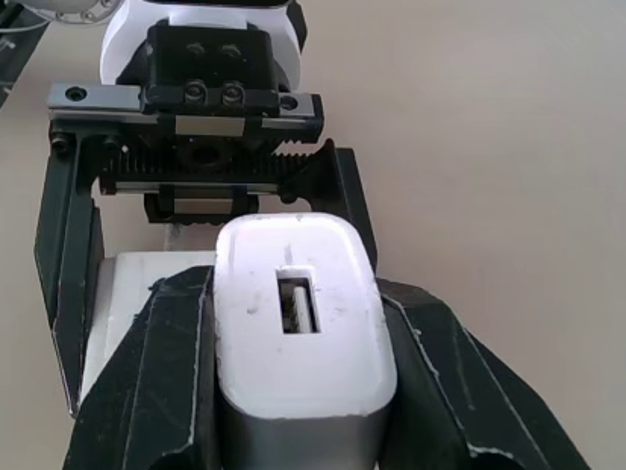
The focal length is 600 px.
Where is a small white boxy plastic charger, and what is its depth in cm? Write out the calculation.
Position in the image: (305, 364)
Edge pixels: (223, 395), (394, 389)
Apparent size = √((394 - 223)² + (395 - 389)²) = 171 px
Real size ≈ 2.1 cm
Distance from the camera = focal length · real size / apparent size = 600 · 2.1 / 171 = 7.4 cm
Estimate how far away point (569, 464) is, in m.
0.06
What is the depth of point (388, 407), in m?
0.07
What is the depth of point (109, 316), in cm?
13.4
